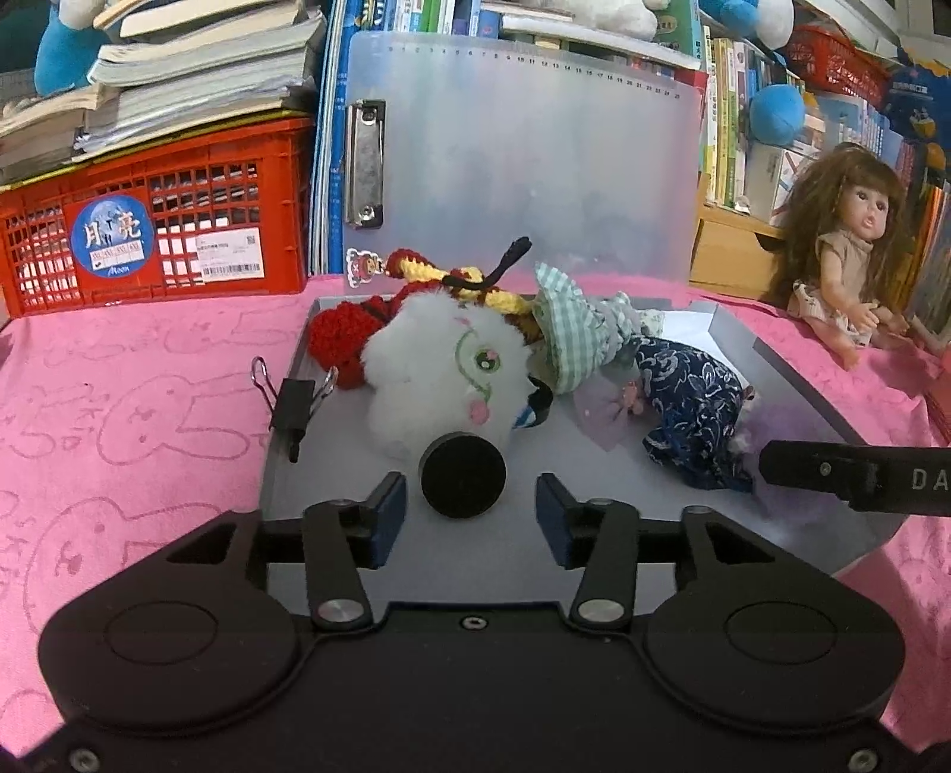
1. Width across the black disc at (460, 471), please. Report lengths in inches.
1.3 in, roughly.
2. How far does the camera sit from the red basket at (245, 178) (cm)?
28.6 cm from the camera.
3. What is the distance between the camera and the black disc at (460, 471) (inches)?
The depth is 6.5 in.
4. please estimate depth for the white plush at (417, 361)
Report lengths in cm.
Maybe 19.2 cm.
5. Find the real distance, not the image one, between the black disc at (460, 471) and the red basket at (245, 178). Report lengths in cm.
Roughly 28.0 cm in a straight line.
